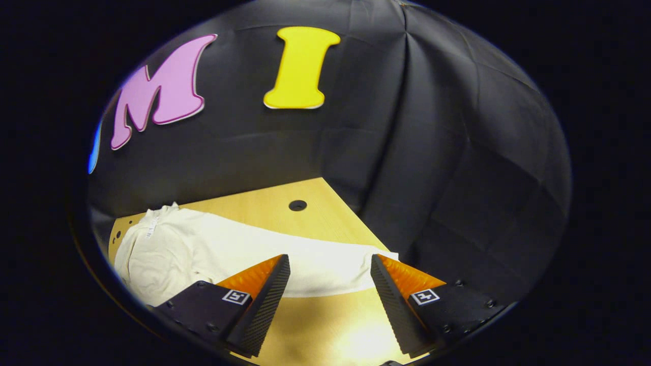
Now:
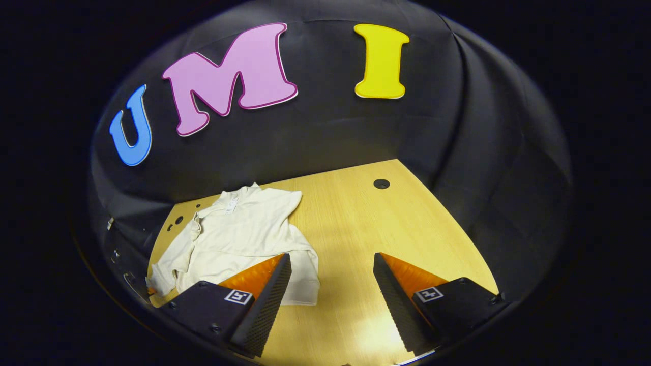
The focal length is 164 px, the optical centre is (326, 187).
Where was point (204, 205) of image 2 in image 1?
[134, 221]
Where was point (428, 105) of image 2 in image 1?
[355, 115]
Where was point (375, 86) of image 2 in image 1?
[288, 94]
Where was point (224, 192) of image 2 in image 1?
[149, 210]
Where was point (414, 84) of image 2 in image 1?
[339, 91]
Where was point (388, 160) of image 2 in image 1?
[311, 179]
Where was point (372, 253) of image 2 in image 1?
hidden
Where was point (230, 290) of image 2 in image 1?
on the gripper
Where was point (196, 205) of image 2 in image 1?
[129, 221]
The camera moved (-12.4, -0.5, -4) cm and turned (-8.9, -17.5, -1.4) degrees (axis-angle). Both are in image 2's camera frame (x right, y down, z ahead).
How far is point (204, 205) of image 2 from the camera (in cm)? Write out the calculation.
Same point in image 1: (134, 221)
Lens distortion: too large to triangulate
Depth by eye: about 55.1 cm
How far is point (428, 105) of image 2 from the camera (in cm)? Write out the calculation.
Same point in image 1: (355, 115)
Lens distortion: too large to triangulate
Depth by eye: about 42.9 cm
